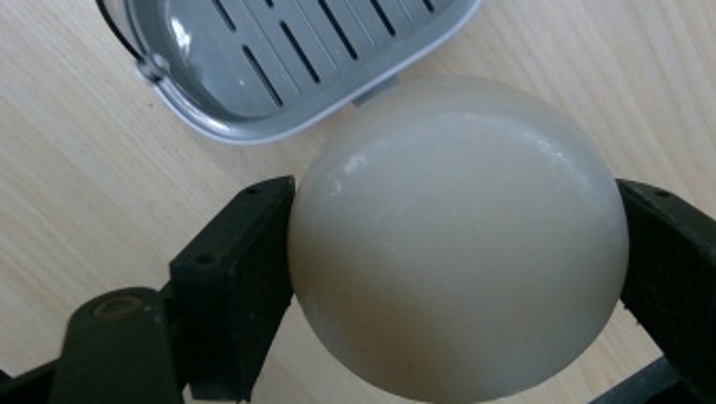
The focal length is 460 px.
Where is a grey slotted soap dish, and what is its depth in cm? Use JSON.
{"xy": [302, 18], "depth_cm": 18.3}
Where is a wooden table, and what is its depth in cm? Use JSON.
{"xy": [706, 62], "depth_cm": 23.2}
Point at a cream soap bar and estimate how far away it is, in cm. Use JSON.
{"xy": [459, 237], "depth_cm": 7.9}
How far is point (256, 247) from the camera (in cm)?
7.4
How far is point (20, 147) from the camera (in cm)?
20.2
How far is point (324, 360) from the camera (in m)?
0.257
